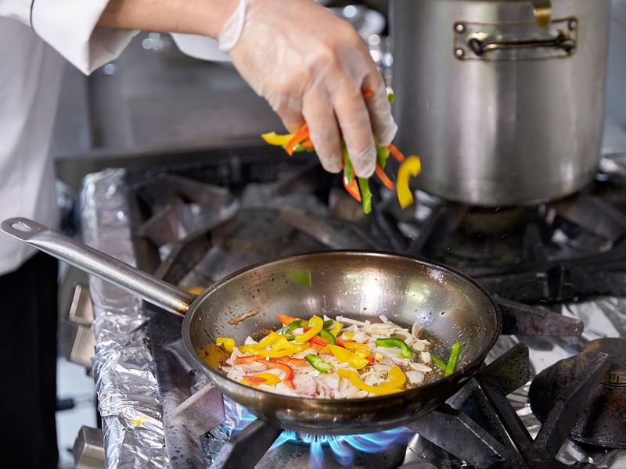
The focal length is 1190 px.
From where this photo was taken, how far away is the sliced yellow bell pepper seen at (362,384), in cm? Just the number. 103.2
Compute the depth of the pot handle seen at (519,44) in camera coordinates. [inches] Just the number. 46.5
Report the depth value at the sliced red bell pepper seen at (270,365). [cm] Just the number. 107.2
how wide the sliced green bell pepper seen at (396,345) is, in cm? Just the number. 0.9
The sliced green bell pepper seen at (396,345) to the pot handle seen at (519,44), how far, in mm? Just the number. 329
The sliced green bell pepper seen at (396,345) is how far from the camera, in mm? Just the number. 1101
